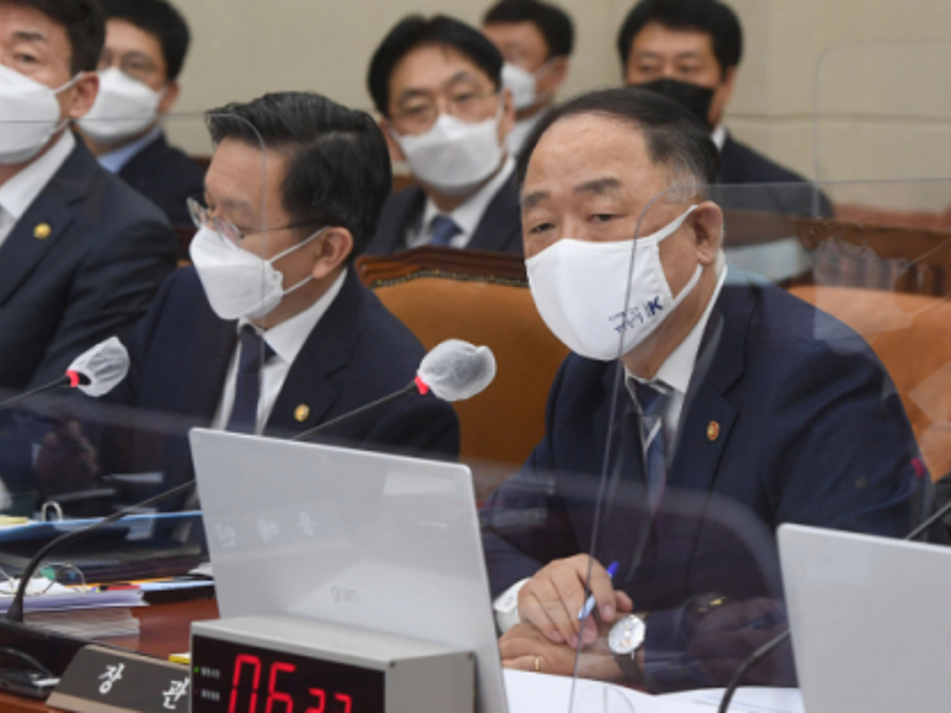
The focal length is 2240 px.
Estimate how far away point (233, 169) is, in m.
2.273
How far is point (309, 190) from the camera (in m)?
2.365
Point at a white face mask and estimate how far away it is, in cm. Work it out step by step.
Location: (603, 292)
Endpoints: (537, 306), (701, 272)
Size in the image = sqrt((701 - 537)^2 + (306 - 272)^2) = 167 px
True size ≈ 14.6 cm
Distance = focal length * true size / size in the image = 2240 * 14.6 / 167 = 195.8 cm
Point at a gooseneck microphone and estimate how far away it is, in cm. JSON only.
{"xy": [58, 650], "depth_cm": 193.7}
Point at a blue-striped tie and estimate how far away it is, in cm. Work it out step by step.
Location: (653, 436)
Endpoints: (651, 386), (655, 509)
Size in the image = sqrt((655 - 651)^2 + (509 - 386)^2) = 123 px
True size ≈ 9.5 cm
Distance = focal length * true size / size in the image = 2240 * 9.5 / 123 = 173.0 cm
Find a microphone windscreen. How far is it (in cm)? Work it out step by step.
Location: (457, 370)
Endpoints: (418, 374), (493, 365)
Size in the image = sqrt((493 - 418)^2 + (374 - 365)^2) = 76 px
True size ≈ 6.8 cm
Distance = focal length * true size / size in the image = 2240 * 6.8 / 76 = 200.4 cm
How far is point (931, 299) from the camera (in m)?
1.697
